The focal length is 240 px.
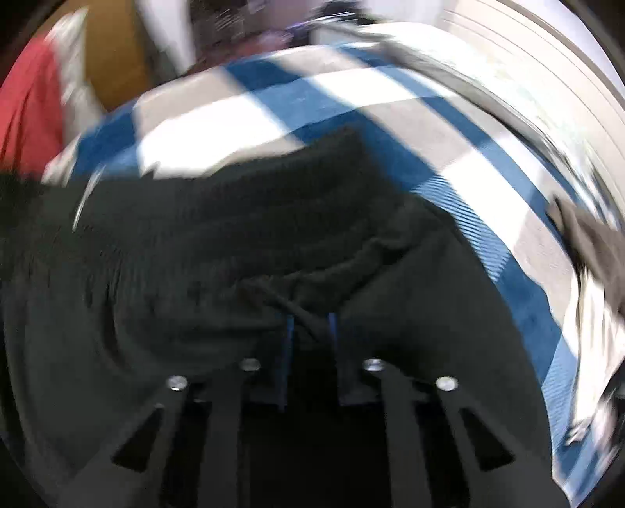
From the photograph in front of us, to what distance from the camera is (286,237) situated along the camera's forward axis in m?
0.170

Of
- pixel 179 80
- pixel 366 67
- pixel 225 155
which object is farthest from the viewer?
pixel 366 67

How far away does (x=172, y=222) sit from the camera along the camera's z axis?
16.9cm

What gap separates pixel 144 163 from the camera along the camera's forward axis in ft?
0.705

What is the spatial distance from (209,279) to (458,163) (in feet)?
1.168

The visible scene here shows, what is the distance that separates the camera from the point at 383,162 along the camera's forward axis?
260 millimetres

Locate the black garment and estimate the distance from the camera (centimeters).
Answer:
[195,254], 15.9 centimeters

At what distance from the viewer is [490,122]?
41.0 centimetres

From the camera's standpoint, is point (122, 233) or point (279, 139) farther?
point (279, 139)

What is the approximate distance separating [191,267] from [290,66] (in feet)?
1.444

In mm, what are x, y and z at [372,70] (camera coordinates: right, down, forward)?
(133, -425, 397)

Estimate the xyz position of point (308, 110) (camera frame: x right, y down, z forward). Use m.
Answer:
(-0.006, -0.210, 0.287)

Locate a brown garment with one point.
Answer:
(594, 242)

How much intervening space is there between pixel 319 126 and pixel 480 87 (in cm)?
52.6

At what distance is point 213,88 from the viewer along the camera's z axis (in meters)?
0.297

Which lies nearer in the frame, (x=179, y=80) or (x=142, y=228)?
(x=142, y=228)

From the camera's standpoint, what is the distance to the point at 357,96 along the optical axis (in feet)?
1.077

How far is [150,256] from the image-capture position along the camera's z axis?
15.7cm

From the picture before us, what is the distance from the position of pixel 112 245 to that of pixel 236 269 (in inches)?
5.04
